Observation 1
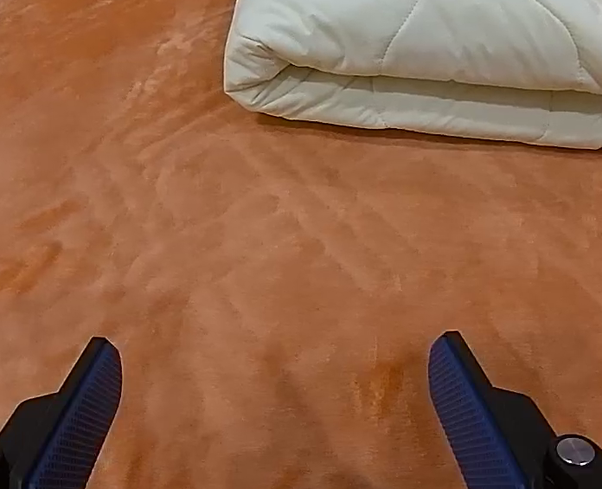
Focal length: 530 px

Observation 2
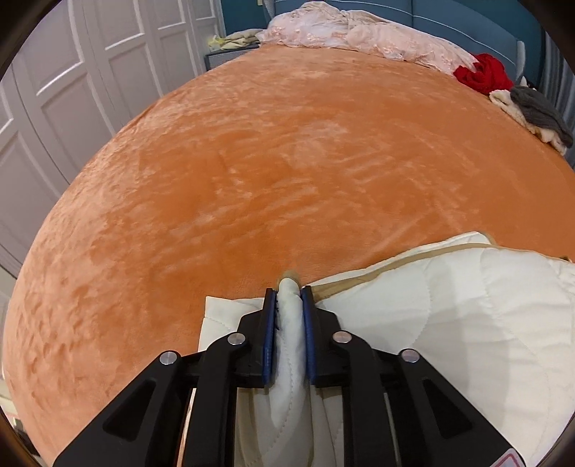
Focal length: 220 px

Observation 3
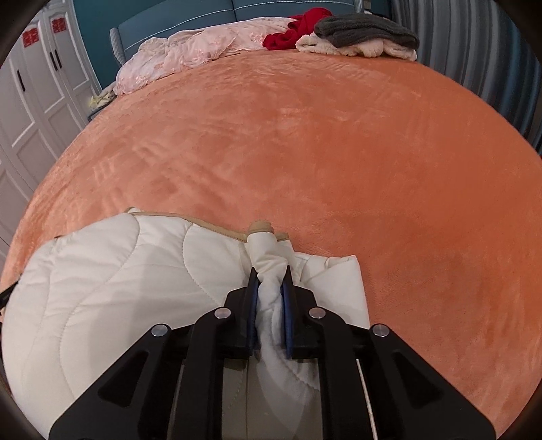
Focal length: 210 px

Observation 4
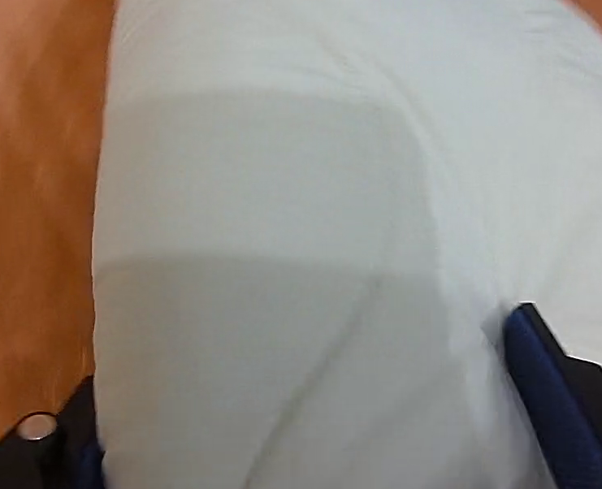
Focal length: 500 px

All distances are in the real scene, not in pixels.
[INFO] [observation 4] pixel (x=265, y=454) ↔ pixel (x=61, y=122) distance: 5 inches
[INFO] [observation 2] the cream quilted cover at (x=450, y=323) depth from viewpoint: 4 inches
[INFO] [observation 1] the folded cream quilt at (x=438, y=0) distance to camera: 9 inches
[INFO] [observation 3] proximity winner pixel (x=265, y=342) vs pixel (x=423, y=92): Pixel (x=265, y=342)
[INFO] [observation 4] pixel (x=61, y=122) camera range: 7 inches
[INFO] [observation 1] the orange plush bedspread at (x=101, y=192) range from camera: 12 inches
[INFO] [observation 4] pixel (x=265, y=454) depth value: 3 inches
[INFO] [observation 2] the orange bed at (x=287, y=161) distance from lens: 8 inches
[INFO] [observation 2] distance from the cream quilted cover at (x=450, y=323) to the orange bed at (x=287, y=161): 8 inches
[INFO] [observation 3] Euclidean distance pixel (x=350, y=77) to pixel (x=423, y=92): 7 inches
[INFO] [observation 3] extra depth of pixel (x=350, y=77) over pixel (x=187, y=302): 10 inches
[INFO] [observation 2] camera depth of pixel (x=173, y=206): 7 inches
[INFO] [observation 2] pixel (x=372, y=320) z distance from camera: 5 inches
